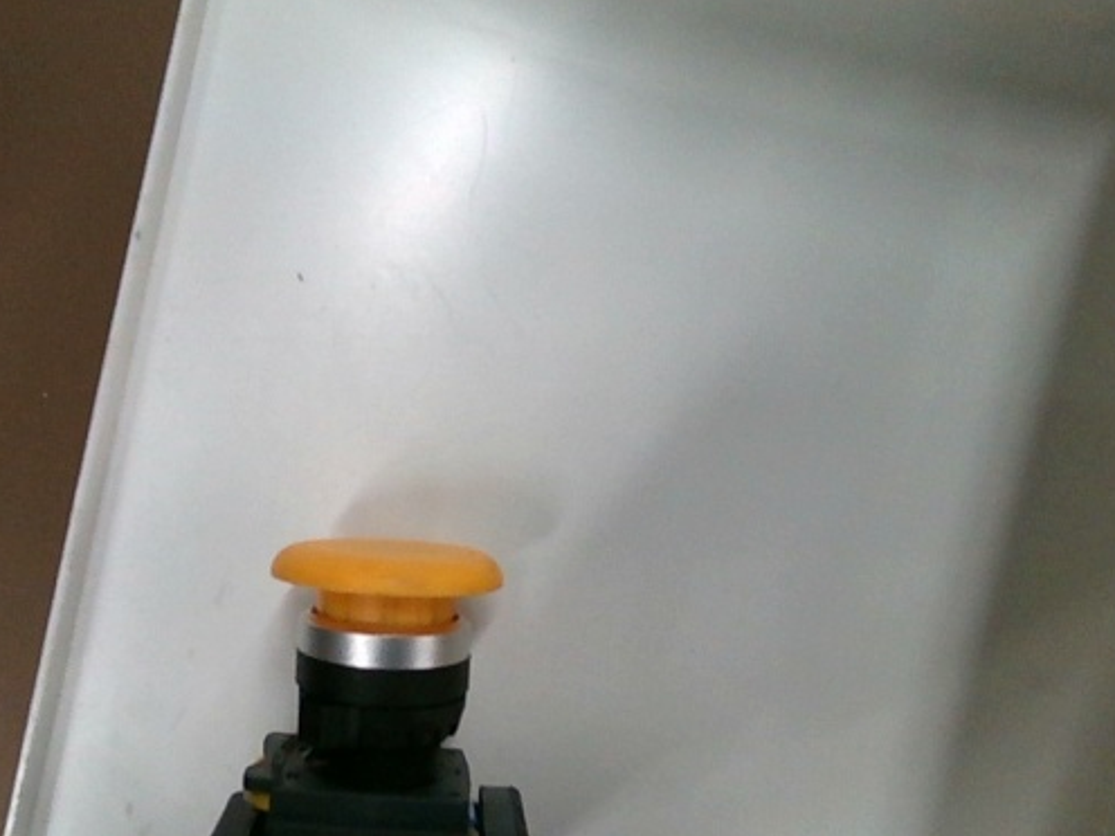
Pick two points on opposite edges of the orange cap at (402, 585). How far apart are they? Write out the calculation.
True size ≈ 3.4 cm
Edge pixels: (283, 580), (490, 590)
Size in the image = √((490 − 283)² + (590 − 580)²) = 207 px
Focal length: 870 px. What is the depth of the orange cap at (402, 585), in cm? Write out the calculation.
Distance = focal length × true size / size in the image = 870 × 3.4 / 207 = 14.3 cm
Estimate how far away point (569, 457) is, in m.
0.169
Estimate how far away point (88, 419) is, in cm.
38.2
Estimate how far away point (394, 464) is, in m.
0.169
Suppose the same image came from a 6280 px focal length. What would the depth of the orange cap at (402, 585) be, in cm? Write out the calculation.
Distance = focal length × true size / size in the image = 6280 × 3.4 / 207 = 103.1 cm
